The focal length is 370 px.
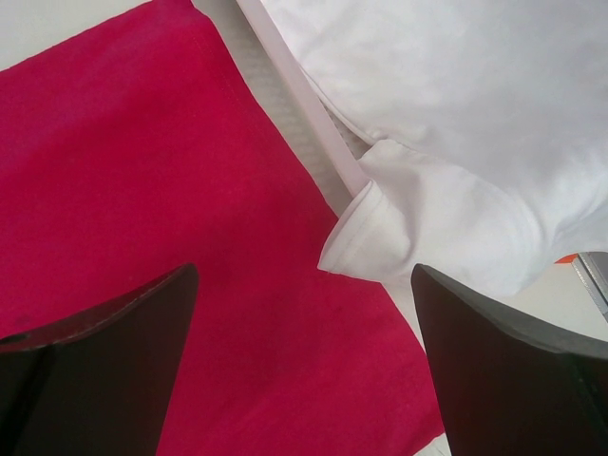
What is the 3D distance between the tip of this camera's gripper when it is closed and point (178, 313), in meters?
0.049

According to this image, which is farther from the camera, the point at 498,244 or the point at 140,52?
the point at 140,52

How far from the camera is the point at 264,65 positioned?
1.114 feet

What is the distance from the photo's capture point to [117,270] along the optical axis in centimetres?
29.5

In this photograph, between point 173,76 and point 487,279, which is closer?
point 487,279

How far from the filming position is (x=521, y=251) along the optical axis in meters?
0.226

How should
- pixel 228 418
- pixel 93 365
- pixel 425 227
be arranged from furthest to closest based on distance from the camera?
1. pixel 228 418
2. pixel 425 227
3. pixel 93 365

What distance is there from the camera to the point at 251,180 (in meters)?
0.321

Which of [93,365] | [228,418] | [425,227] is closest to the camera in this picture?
[93,365]

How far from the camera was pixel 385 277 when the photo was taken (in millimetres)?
230

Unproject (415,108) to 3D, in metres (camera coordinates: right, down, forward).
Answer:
(0.093, -0.105, 0.312)

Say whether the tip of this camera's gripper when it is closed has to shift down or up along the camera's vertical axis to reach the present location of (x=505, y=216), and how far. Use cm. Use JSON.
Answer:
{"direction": "up", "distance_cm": 2.8}

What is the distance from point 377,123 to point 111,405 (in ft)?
0.910

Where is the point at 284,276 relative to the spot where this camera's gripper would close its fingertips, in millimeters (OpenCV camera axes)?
(-16, 19, 164)

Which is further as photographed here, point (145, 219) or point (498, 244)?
point (145, 219)

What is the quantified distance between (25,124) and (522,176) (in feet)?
1.241

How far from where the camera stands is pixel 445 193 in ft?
0.758

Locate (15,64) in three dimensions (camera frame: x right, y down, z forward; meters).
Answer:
(-0.242, -0.141, 0.307)

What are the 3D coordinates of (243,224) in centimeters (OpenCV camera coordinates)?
(-5.2, -0.7, 31.5)

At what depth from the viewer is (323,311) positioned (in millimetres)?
315

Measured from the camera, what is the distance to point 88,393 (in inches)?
3.07

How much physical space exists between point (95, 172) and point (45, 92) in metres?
0.081

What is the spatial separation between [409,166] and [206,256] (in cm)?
17.5

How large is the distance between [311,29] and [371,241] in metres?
0.205

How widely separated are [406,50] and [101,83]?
26.3 centimetres

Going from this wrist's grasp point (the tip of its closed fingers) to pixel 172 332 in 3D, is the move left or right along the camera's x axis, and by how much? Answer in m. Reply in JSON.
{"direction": "left", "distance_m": 0.043}

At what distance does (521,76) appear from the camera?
11.86 inches
